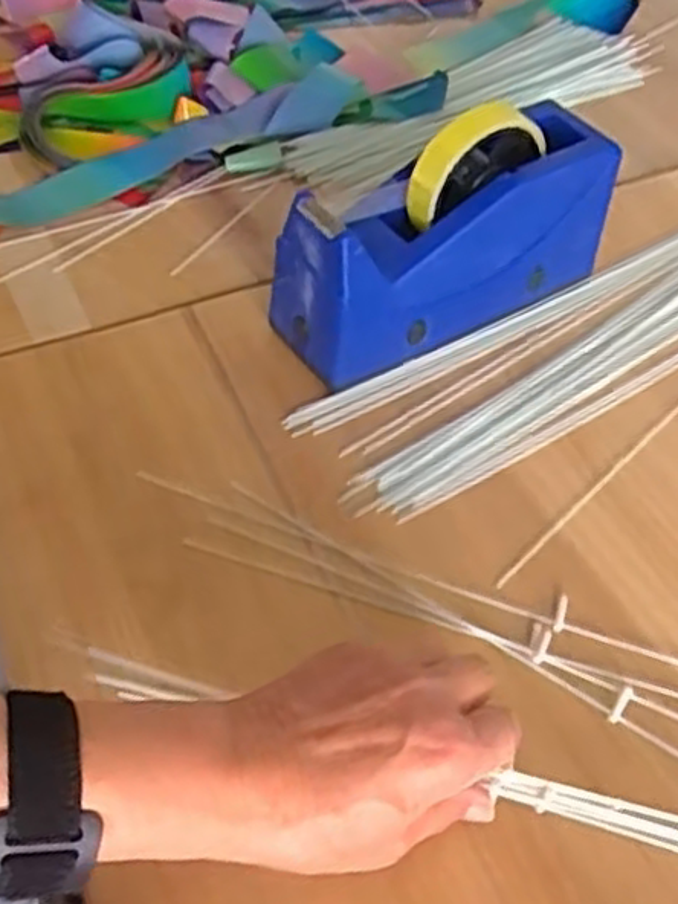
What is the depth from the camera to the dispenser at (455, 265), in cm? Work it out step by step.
Edges: (268, 315), (622, 158)
Physical span across the line of sight ~ 22.1 cm
Span in pixels = sqrt((622 - 268)**2 + (315 - 158)**2) = 387 px
Focal length ~ 980 px
Distance from the camera = focal length * physical span / span in pixels = 980 * 22.1 / 387 = 56.0 cm
